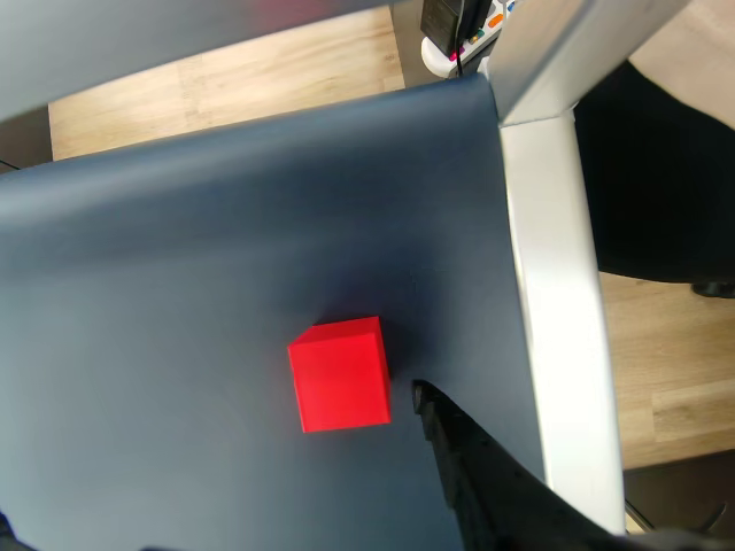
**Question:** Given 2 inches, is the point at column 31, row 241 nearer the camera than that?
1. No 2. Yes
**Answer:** 1.

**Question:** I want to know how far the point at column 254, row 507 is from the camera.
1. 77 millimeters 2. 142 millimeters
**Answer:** 2.

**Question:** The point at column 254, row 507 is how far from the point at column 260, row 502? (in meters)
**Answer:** 0.005 meters.

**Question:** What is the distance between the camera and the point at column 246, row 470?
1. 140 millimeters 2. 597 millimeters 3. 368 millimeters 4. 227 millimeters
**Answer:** 1.

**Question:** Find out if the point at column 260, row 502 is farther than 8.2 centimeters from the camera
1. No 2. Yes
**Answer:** 2.

